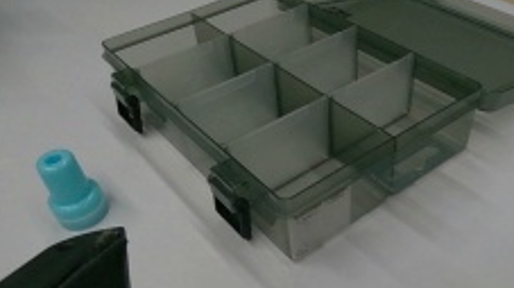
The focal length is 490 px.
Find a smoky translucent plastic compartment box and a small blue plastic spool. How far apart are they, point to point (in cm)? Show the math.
Smoky translucent plastic compartment box: pixel (313, 89), depth ≈ 26.2 cm
Small blue plastic spool: pixel (75, 196), depth ≈ 24.3 cm
Gap in the image plane ≈ 13.1 cm
Depth gap = 26.2 − 24.3 = 1.9 cm
Distance = √(gap in the image plane² + depth gap²) = √(13.1² + 1.9²) = 13.2 cm
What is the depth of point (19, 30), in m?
0.42
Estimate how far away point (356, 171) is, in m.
0.22
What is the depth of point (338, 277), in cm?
22.4
